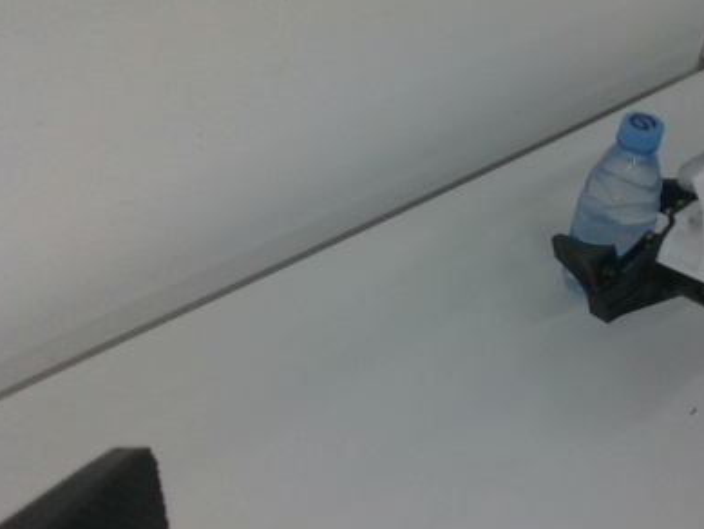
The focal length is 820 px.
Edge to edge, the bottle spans 2.1 inches.
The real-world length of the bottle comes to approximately 4.1 inches.
